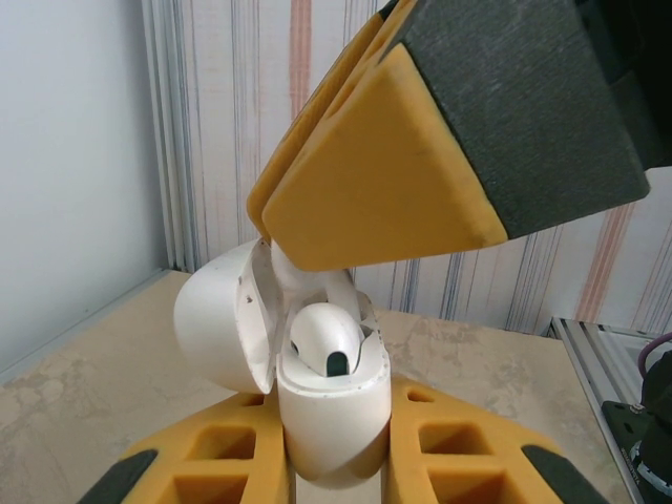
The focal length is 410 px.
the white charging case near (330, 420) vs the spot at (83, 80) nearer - The white charging case near (330, 420).
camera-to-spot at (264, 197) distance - 9.4 cm.
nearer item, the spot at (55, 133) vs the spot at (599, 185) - The spot at (599, 185).
